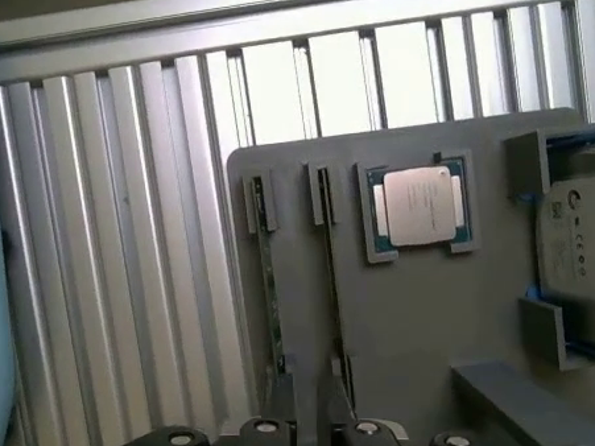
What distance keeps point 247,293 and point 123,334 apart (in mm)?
81

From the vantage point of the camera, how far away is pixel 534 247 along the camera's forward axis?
315 millimetres

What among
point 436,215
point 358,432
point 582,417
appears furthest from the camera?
point 436,215

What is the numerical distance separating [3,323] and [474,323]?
0.269 metres

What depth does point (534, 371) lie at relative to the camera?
12.41 inches

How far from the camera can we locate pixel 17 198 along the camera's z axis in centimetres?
30.6

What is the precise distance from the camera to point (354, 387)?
293 millimetres

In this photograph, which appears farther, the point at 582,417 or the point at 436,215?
the point at 436,215

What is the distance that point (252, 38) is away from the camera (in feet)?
1.030

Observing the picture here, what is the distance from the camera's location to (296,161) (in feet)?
1.009

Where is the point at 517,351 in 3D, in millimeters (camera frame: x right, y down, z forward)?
(131, 77, 314)

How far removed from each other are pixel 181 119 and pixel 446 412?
0.781ft

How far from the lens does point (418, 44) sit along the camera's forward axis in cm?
31.9

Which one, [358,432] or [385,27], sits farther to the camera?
[385,27]

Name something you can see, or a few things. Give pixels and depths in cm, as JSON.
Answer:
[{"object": "grey holder plate", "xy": [407, 358], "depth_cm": 31.1}, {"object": "loose CPU", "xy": [420, 206], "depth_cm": 29.6}, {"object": "slatted table", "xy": [143, 254], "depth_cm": 31.1}]

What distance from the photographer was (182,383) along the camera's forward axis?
31.2 centimetres

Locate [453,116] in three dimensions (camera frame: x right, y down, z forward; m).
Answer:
(0.093, -0.063, 0.320)

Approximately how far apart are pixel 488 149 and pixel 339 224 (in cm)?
9.7
